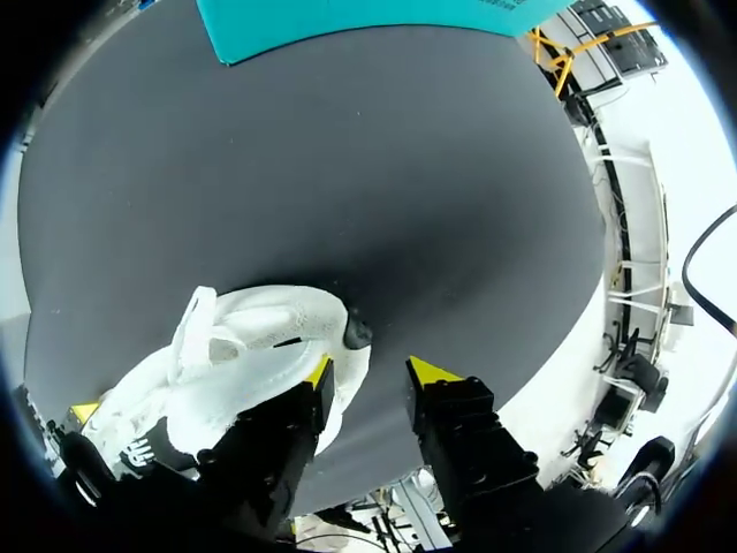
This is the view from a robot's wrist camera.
the spot at pixel [404, 305] distance to camera	17 cm
the spot at pixel [511, 198] distance to camera	18 cm
the spot at pixel [432, 254] distance to camera	17 cm
the spot at pixel [431, 187] distance to camera	16 cm
